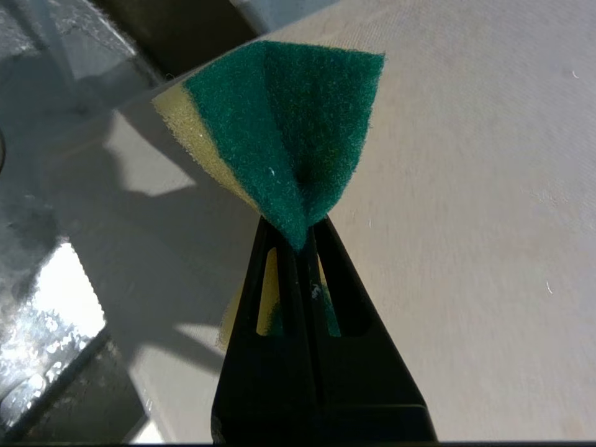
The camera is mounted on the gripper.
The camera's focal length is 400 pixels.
The point at 65,92 has a depth from the camera of 416 millimetres.
From the viewpoint of this photo, the point at 2,89 is 390 millimetres away.
The distance between the lens and the point at 117,88 is 444 millimetres.
From the lens, the point at 38,81 is about 405 millimetres away.
